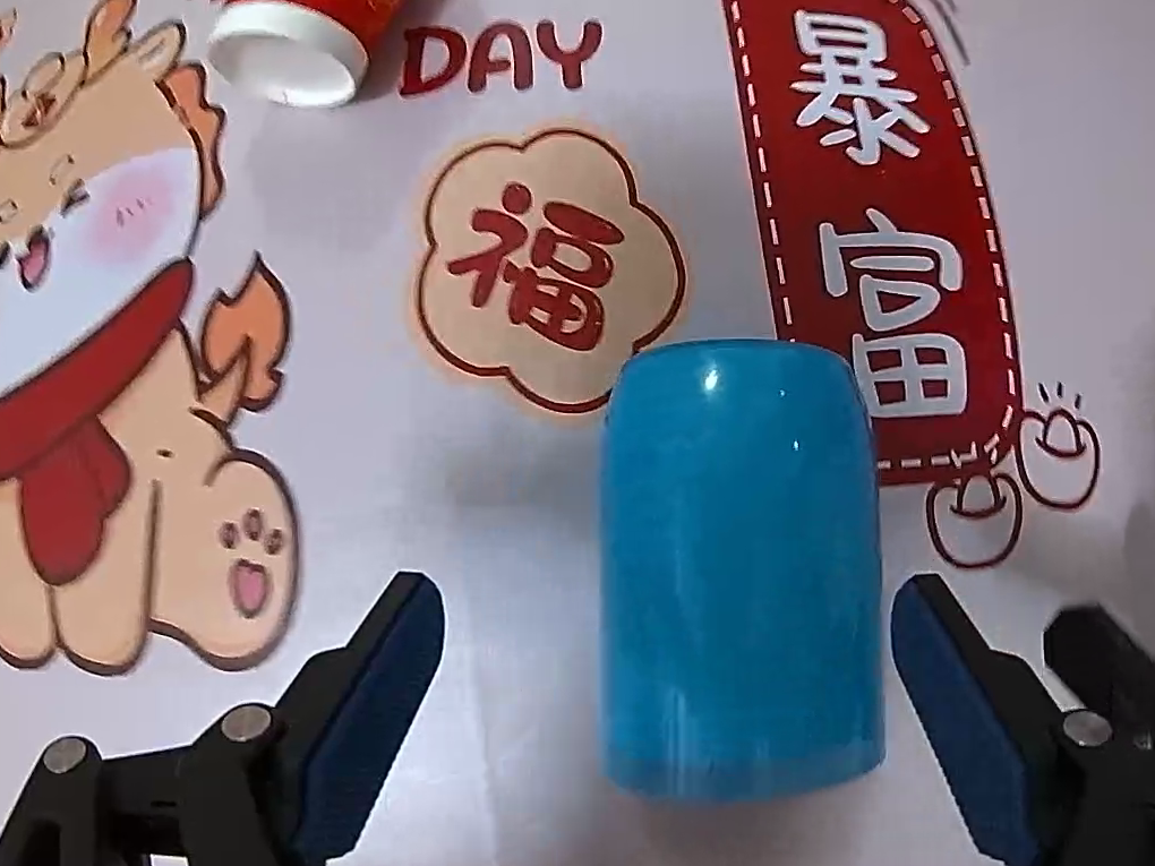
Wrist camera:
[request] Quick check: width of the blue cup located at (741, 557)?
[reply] 66 mm.
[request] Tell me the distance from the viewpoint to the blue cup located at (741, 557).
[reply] 145 mm.
